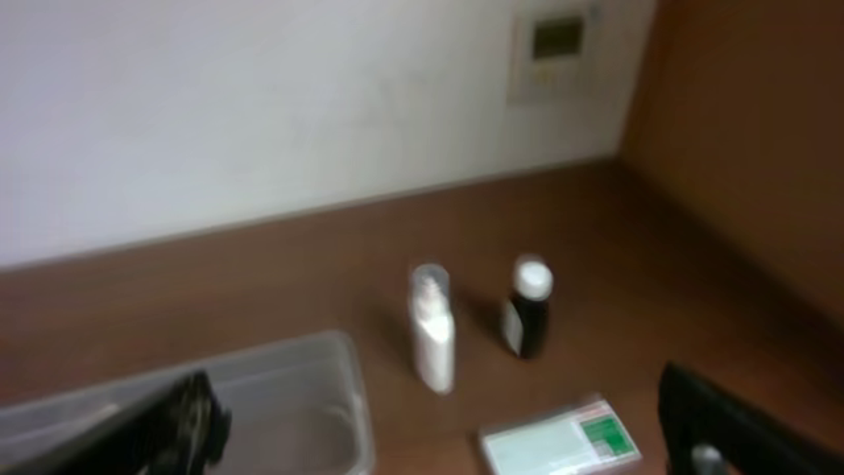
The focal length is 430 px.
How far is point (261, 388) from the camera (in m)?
0.398
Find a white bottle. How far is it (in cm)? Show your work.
Pixel: (431, 321)
Opposite edges: (413, 331), (454, 327)
Size in pixels = √((454 - 413)² + (331 - 327)²) = 41 px
Actual size ≈ 3.8 cm
Depth = focal length · actual size / size in pixels = 430 · 3.8 / 41 = 39.9 cm
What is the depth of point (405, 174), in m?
0.702
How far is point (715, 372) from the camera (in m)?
0.442
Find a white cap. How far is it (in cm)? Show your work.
Pixel: (532, 279)
Opposite edges: (533, 257), (533, 298)
Size in pixels = 298 - 257 = 41 px
Actual size ≈ 4.0 cm
Depth = focal length · actual size / size in pixels = 430 · 4.0 / 41 = 42.0 cm
